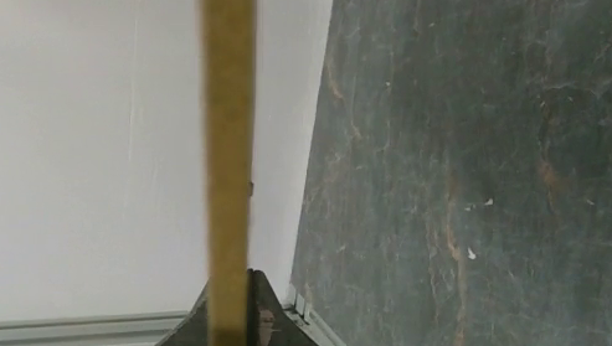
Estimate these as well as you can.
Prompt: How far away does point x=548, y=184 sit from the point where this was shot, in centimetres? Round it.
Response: 40 centimetres or so.

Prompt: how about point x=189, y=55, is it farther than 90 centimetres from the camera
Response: Nope

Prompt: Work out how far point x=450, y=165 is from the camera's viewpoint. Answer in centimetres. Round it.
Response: Roughly 49 centimetres.

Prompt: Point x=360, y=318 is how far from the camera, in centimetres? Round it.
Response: Roughly 61 centimetres from the viewpoint.

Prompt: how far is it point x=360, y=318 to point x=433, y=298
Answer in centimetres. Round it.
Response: I'd say 13 centimetres.

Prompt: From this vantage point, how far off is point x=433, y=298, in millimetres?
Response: It's roughly 500 millimetres from the lens.

